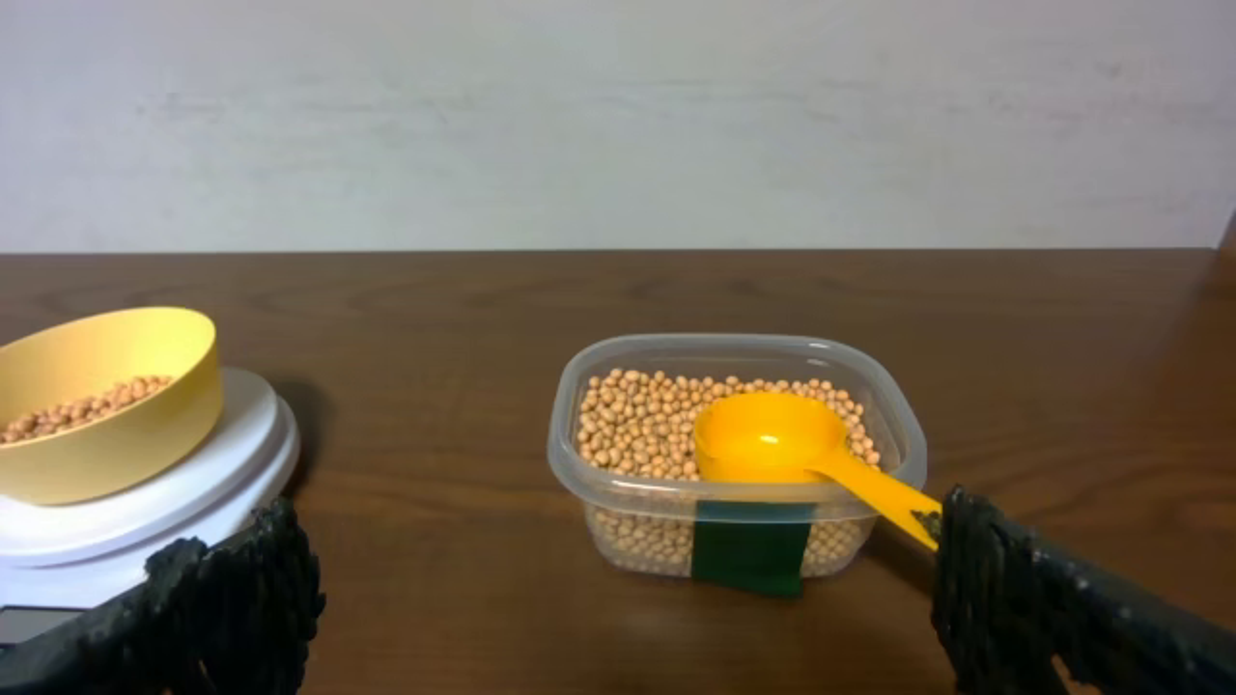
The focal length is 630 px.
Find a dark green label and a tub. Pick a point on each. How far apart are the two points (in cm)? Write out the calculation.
Dark green label: at (744, 551), depth ≈ 26.1 cm
Tub: at (576, 464), depth ≈ 25.1 cm
Offset in the image plane ≈ 8.0 cm
Depth offset = 26.1 − 25.1 = 1.0 cm
Straight-line distance = √(offset in the image plane² + depth offset²) = √(8.0² + 1.0²) = 8.1 cm
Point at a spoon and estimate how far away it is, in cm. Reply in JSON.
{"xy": [775, 435], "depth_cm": 29.2}
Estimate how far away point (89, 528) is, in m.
0.274
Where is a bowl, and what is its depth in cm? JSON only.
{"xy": [97, 429], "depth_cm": 26.0}
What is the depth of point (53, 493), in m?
0.266
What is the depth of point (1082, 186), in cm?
56.6
